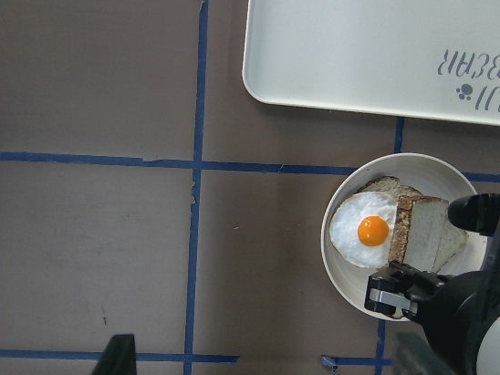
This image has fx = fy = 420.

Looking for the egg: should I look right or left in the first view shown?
Right.
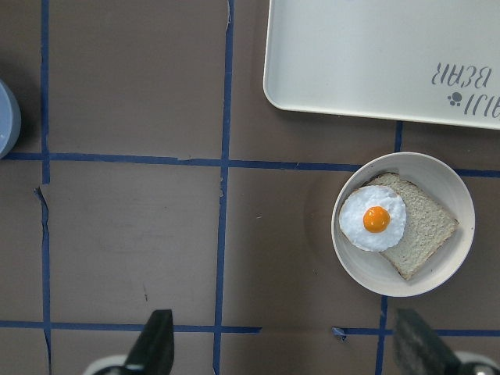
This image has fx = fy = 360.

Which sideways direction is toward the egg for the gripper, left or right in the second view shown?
Right.
